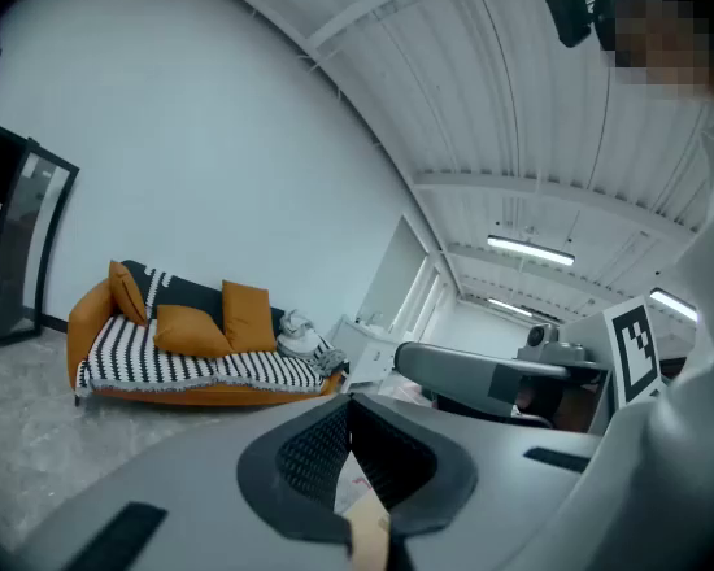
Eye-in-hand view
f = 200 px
Q: distance between the spot at (261,319) and the spot at (295,187)?
[1] 7.2 feet
[2] 3.6 feet
Answer: [2] 3.6 feet
Which of the spot at (200,139) and the spot at (291,251) is the camera farther from?
[1] the spot at (200,139)
[2] the spot at (291,251)
Answer: [2] the spot at (291,251)
Given the spot at (295,187) and the spot at (408,308), return the one closer to the camera.
[1] the spot at (408,308)
[2] the spot at (295,187)
Answer: [2] the spot at (295,187)
Let me know the depth of the spot at (395,279).
[1] 18.0 feet
[2] 10.5 feet
Answer: [2] 10.5 feet
What's the distance from my viewpoint to the spot at (401,145)?
[1] 6.5 feet
[2] 9.6 feet
Answer: [1] 6.5 feet
How far into the scene is the spot at (261,319), counting from the camera?
[1] 4.4 feet
[2] 8.8 feet
Answer: [1] 4.4 feet
how far away is the spot at (291,251) from the spot at (395,279)
[1] 6.4 feet
[2] 28.7 feet
[3] 17.5 feet
[4] 10.6 feet
Answer: [1] 6.4 feet
